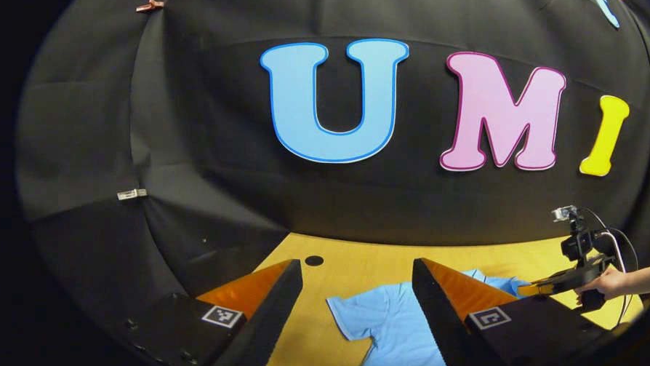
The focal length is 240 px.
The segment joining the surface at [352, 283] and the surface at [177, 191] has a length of 598 mm.
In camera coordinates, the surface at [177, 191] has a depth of 643 mm.
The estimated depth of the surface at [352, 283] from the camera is 556 mm.
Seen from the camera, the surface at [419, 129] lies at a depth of 468 mm.
